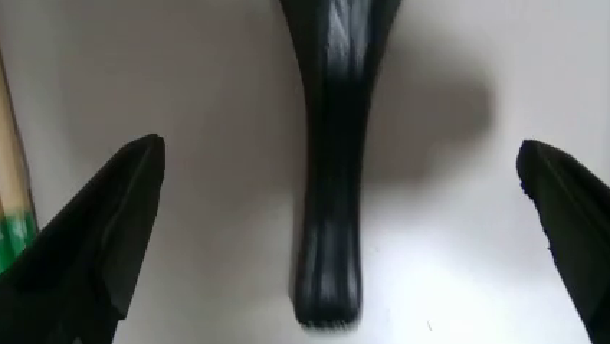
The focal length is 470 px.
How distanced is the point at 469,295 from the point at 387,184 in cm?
5.7

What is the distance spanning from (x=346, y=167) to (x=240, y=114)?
4.2 centimetres

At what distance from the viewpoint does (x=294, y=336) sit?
185 millimetres

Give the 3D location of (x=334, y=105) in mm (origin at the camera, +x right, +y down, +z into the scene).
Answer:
(9, -20, 140)

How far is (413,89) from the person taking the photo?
157 mm

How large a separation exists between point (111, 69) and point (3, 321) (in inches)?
4.15

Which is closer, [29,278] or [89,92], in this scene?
[29,278]

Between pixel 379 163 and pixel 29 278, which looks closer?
pixel 29 278

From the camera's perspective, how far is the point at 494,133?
16.2 centimetres

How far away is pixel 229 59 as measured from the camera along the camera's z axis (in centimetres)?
15.6

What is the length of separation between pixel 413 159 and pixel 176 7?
95 millimetres

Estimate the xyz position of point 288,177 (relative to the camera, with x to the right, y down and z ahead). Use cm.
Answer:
(-0.6, 0.2, 16.8)

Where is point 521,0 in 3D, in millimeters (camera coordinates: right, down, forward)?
(71, -56, 150)

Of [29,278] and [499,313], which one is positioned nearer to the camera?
[29,278]

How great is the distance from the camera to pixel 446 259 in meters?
0.175

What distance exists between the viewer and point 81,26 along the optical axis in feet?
0.502

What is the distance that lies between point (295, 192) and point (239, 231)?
0.084ft

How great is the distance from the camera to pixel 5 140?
158 millimetres

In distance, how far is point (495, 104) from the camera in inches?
6.26

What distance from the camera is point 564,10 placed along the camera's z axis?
5.95 inches

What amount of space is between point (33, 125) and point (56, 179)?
0.020 metres
